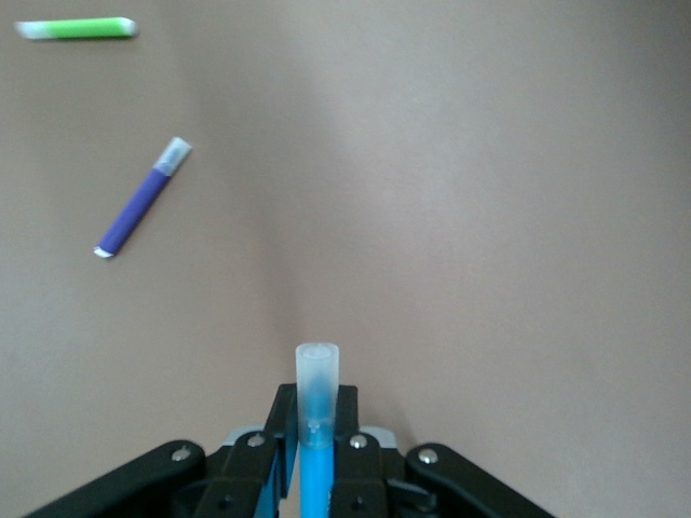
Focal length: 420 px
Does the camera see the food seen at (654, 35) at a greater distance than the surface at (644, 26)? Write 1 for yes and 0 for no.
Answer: not in frame
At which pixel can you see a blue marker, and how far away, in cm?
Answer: (316, 421), 14.7 cm
